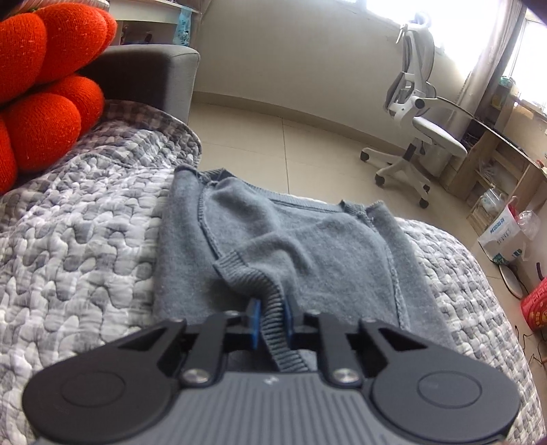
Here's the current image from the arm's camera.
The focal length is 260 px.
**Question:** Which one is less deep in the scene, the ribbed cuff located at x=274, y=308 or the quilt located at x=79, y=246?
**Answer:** ribbed cuff

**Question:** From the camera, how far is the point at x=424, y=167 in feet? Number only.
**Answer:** 6.1

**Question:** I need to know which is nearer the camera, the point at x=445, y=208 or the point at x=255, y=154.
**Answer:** point at x=255, y=154

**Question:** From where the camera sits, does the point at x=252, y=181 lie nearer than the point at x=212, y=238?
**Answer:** no

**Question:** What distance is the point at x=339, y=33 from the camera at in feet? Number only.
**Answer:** 4.4

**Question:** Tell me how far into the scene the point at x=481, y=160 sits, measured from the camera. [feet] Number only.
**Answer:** 5.0

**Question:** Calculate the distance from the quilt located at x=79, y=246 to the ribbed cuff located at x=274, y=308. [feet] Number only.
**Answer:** 0.5

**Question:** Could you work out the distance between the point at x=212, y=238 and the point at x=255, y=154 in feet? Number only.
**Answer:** 3.8

